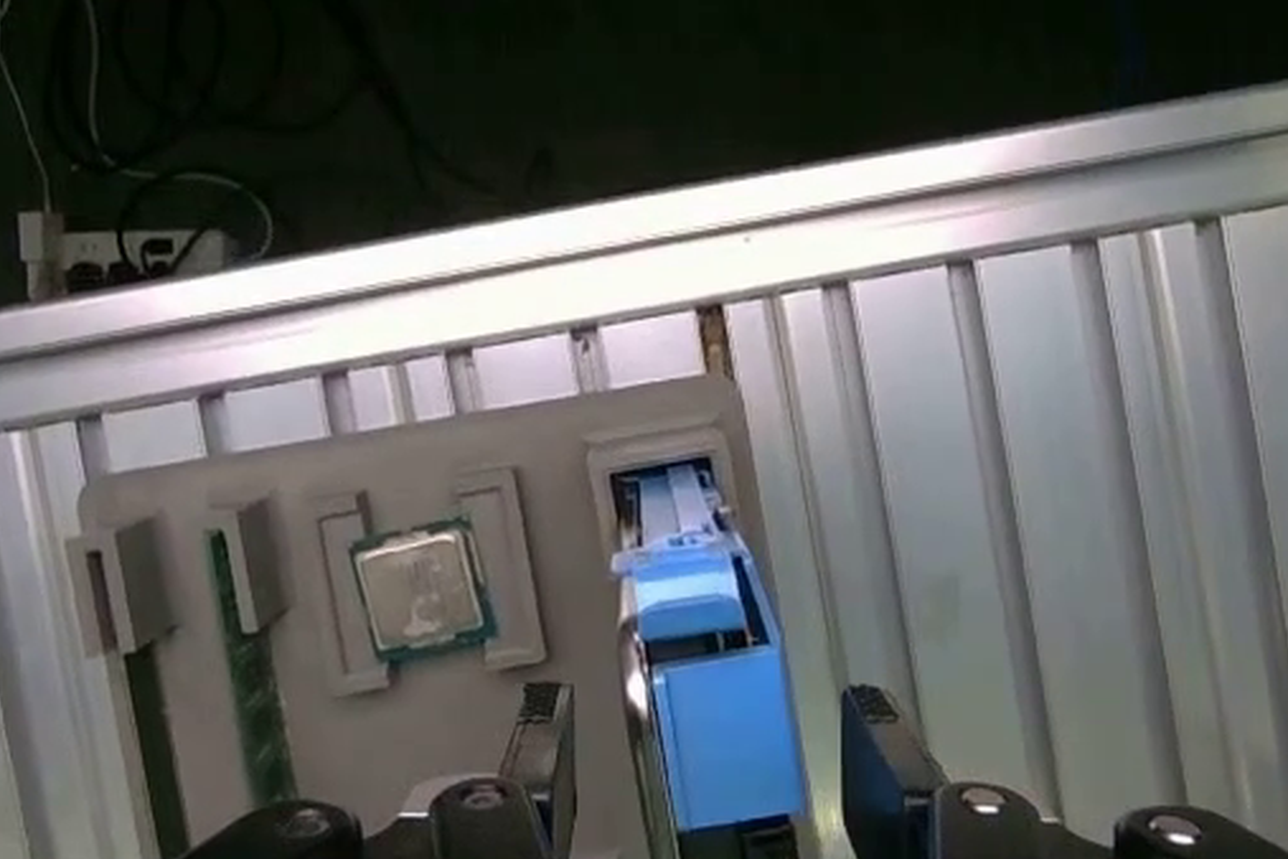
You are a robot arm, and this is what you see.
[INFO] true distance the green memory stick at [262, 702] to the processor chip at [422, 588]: 5.8 centimetres
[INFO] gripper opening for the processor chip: 3.7 centimetres
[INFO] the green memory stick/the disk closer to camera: the disk
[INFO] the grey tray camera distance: 30.6 centimetres
